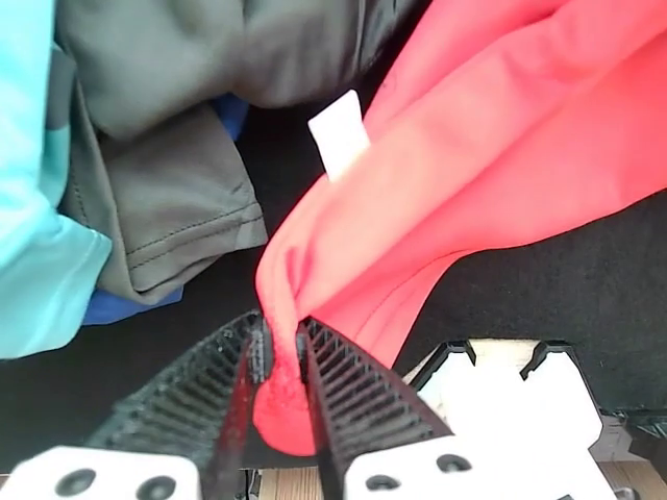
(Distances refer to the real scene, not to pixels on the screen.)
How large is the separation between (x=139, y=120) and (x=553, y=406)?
0.26 m

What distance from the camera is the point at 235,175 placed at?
19.5cm

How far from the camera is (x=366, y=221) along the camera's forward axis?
146 millimetres

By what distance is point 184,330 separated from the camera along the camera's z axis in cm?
26.3

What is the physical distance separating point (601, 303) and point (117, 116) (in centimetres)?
25.4

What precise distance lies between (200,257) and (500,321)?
0.549 ft

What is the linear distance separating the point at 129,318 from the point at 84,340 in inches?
1.26

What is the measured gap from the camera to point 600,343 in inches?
10.61

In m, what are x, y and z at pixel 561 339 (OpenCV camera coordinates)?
(0.135, 0.054, 0.268)

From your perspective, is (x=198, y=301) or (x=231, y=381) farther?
(x=198, y=301)

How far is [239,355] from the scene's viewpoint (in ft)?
0.36

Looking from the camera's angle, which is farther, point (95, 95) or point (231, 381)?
point (95, 95)

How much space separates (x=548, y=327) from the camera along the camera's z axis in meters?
0.27

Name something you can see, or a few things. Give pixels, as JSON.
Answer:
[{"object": "turquoise shirt", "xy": [32, 186]}]

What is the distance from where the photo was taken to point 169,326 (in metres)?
0.26

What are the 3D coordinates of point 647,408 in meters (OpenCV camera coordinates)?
(0.201, 0.102, 0.292)

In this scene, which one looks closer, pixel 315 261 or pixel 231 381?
pixel 231 381

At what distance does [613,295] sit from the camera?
0.842 ft
